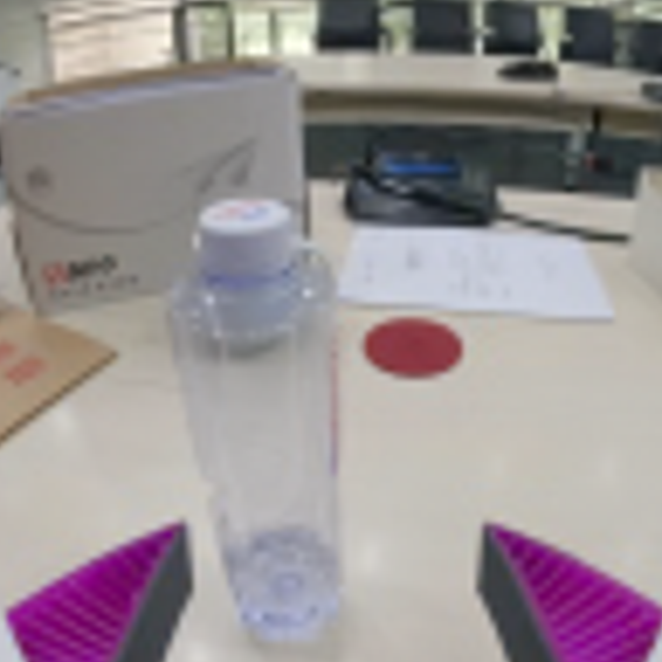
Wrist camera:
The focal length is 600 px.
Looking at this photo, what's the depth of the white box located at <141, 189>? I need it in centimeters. 57.0cm
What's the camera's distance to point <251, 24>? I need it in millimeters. 4655mm
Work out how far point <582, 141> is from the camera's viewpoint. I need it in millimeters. 1960mm
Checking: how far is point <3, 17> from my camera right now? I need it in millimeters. 3712mm
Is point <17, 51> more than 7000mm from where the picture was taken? no
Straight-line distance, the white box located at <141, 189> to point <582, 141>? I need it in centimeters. 184.9cm
